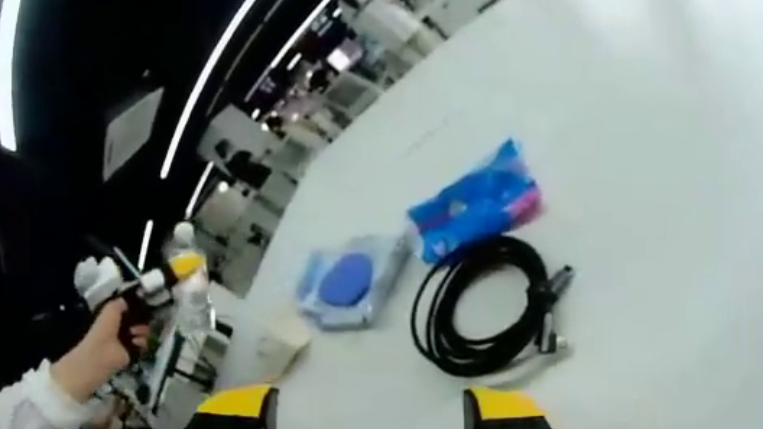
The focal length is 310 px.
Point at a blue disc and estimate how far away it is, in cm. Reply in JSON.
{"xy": [346, 282], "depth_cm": 38.2}
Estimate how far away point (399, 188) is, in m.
0.448
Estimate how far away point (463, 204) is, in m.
0.283
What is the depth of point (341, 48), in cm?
287.2
